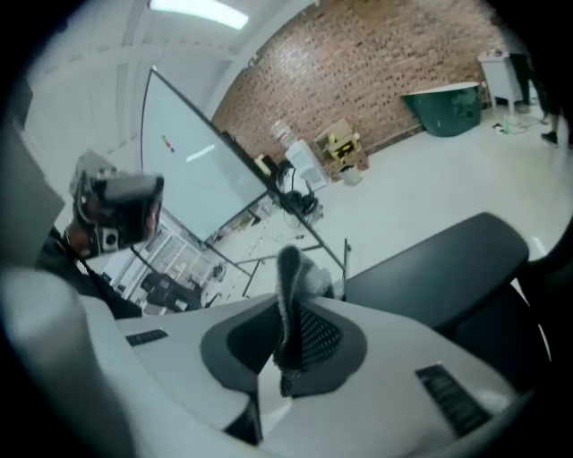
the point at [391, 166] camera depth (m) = 1.39
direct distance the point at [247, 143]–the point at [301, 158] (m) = 1.27
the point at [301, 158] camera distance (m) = 2.06
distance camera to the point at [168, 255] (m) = 2.55
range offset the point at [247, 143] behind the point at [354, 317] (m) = 2.41
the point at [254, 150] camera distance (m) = 2.53
